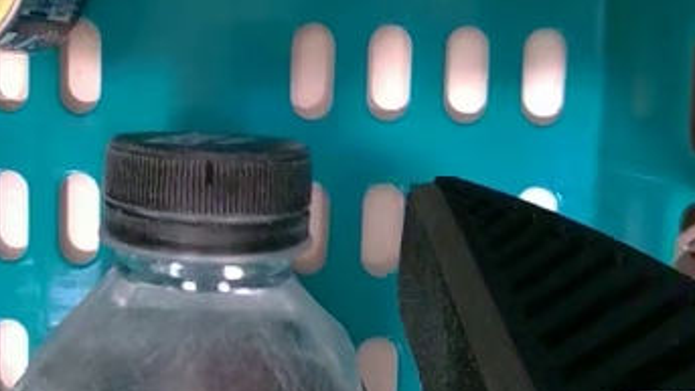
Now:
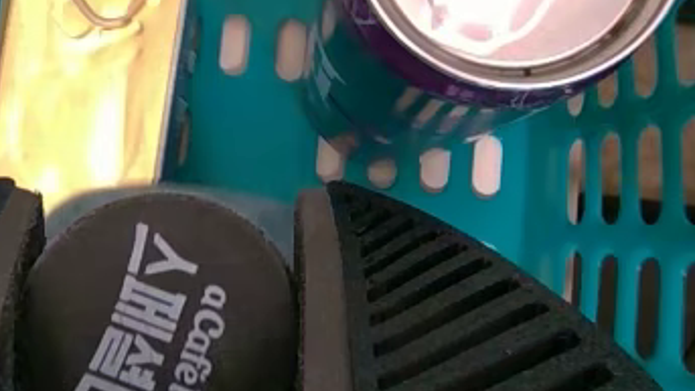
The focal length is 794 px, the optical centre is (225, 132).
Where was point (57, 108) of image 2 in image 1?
out of view
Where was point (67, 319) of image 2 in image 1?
out of view
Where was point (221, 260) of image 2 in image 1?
moved
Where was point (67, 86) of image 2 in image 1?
out of view
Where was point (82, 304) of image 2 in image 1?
out of view
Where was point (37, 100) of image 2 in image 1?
out of view
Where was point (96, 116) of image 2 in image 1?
out of view
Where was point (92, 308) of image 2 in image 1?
out of view
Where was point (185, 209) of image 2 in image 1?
moved
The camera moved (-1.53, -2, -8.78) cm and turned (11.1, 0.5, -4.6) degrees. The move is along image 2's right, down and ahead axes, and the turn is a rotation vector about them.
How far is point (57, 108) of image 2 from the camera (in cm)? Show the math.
Same point in image 1: out of view, so can't triangulate
Depth by eye ≈ 23.6 cm
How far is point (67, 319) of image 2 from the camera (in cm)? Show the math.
Same point in image 1: out of view, so can't triangulate
Depth by eye ≈ 10.3 cm
